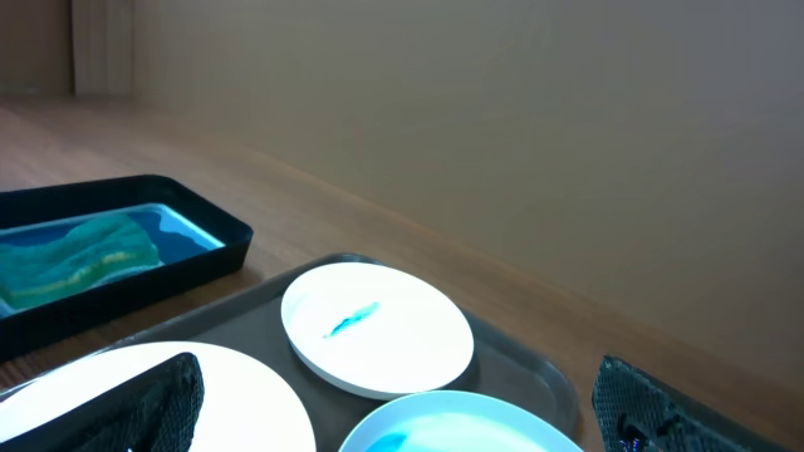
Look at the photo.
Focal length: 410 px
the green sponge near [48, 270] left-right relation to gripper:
left
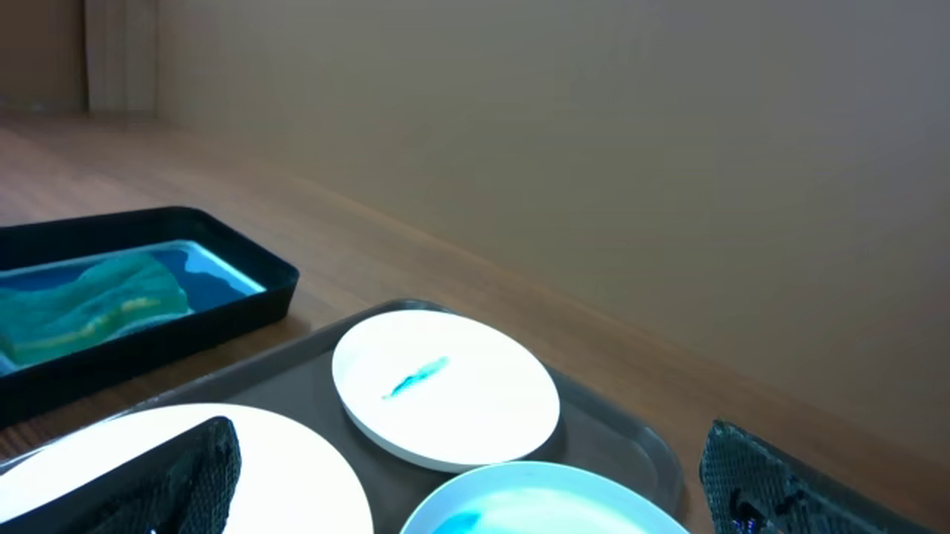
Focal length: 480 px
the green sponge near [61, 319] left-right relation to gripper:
left
